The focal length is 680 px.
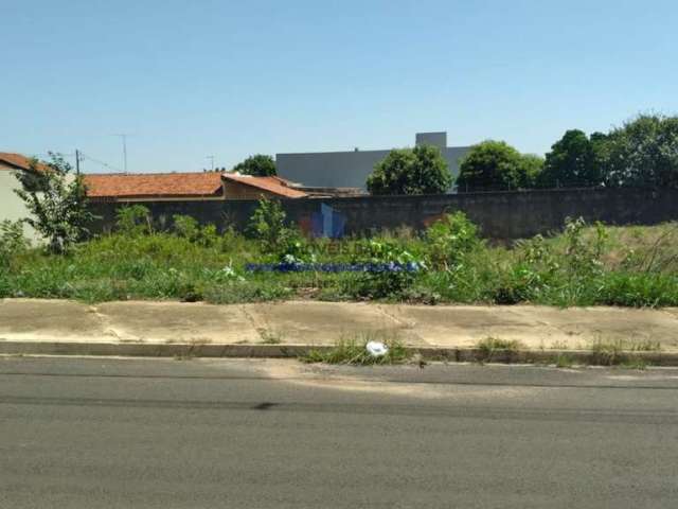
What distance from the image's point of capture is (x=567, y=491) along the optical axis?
4395 mm

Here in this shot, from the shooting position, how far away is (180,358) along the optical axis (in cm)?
841

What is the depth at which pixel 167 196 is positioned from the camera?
44.5m

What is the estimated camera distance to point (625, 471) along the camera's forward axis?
4.75 metres

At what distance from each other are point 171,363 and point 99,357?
1.04 metres

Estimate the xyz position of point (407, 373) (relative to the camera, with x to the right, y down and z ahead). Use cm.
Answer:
(76, 133, 764)

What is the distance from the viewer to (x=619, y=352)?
818cm

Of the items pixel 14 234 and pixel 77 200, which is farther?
pixel 77 200

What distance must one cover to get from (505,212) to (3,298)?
18.2m

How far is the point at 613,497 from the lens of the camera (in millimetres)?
4309

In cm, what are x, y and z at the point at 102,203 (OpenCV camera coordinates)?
(-829, -180, 2397)

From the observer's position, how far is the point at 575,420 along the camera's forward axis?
5.94 metres

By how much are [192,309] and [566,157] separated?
2053 inches

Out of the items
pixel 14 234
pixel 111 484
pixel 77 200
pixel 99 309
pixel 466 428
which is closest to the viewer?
pixel 111 484

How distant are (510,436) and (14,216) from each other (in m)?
23.9

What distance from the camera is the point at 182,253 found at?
673 inches

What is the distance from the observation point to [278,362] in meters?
8.22

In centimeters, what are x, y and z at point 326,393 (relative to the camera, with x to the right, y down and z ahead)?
(-12, 138, 679)

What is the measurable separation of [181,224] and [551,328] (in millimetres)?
14066

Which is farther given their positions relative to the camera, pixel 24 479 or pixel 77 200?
pixel 77 200

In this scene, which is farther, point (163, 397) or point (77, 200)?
point (77, 200)

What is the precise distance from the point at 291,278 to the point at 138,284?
2.77m

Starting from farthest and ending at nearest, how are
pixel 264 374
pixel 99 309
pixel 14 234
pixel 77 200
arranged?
pixel 77 200, pixel 14 234, pixel 99 309, pixel 264 374
